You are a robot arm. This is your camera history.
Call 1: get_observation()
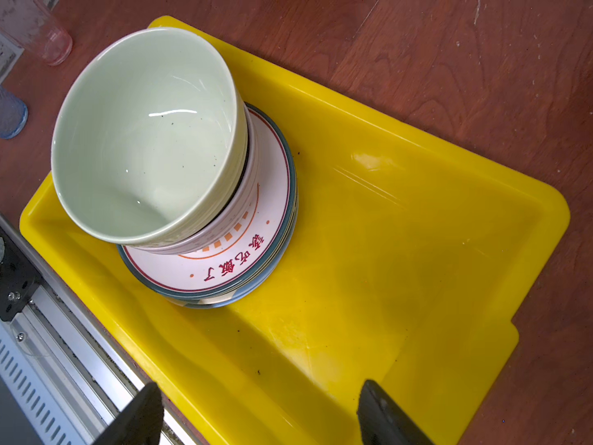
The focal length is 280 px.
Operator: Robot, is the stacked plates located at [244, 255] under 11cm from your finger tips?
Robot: nope
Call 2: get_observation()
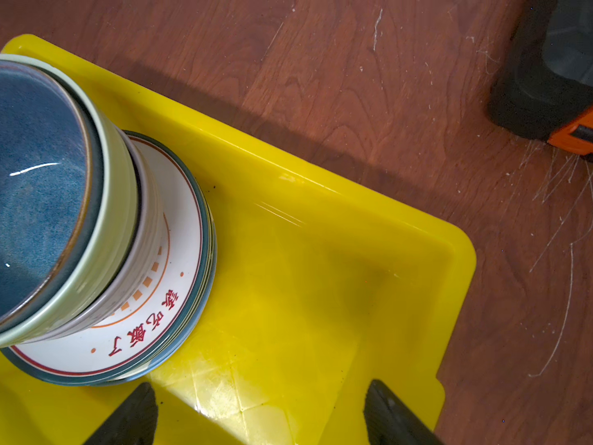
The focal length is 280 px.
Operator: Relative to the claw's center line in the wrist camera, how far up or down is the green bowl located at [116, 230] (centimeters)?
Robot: up: 2.5cm
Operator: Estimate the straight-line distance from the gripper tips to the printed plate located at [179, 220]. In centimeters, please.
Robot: 16.6cm
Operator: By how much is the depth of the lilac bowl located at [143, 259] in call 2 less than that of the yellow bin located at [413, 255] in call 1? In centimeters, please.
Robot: 7.5cm
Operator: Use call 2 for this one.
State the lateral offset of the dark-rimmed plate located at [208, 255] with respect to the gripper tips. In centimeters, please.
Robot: left: 3.8cm
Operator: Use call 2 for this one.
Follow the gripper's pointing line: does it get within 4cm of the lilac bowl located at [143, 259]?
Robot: nope
